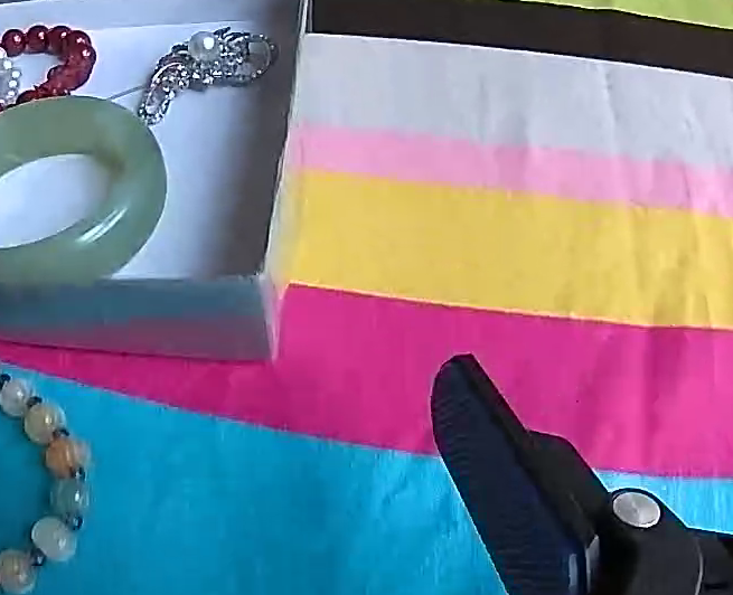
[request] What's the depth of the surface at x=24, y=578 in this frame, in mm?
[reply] 126 mm
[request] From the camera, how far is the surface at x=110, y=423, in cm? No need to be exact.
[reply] 16 cm
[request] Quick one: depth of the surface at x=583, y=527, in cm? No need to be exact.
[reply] 8 cm
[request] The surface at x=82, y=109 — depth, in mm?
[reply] 200 mm
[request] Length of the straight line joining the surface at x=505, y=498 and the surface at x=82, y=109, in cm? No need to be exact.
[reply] 18 cm
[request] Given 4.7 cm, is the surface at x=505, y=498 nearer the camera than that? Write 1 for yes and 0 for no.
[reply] 0
